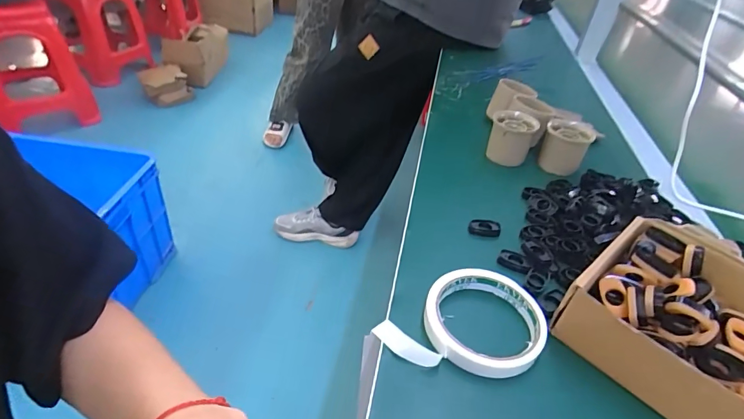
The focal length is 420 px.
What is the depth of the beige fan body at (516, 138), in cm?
54.9
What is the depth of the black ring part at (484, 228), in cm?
43.2
